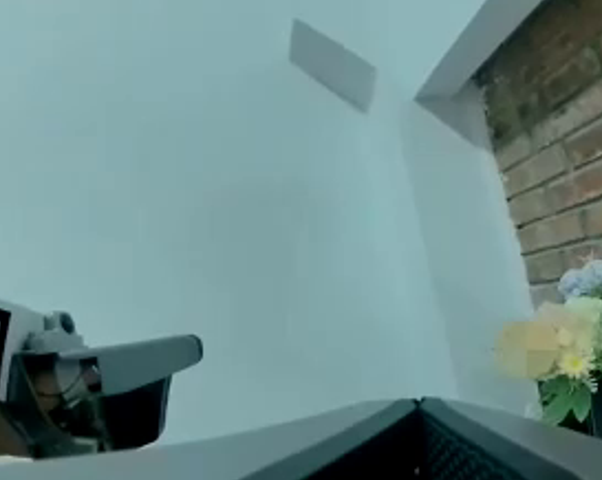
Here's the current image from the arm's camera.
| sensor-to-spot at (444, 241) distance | 56.2 cm |
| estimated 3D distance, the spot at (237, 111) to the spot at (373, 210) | 37.5 cm |
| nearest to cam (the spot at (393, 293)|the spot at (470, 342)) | the spot at (470, 342) |
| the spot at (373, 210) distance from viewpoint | 71.6 cm |
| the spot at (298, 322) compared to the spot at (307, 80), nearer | the spot at (298, 322) |
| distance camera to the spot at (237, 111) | 74.6 cm |
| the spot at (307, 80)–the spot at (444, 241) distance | 50.4 cm |
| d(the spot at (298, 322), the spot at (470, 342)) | 33.1 cm |
